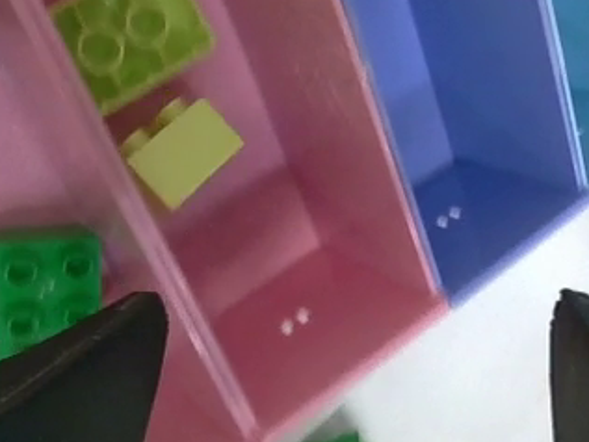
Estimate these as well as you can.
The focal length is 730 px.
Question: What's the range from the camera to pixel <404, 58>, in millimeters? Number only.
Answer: 292

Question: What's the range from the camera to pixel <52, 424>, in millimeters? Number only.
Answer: 99

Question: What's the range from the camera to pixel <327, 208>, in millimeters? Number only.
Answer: 266

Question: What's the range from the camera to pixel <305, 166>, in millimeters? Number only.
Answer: 262

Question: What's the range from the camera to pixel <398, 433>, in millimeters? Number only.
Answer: 336

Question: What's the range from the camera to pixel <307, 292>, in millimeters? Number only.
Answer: 265

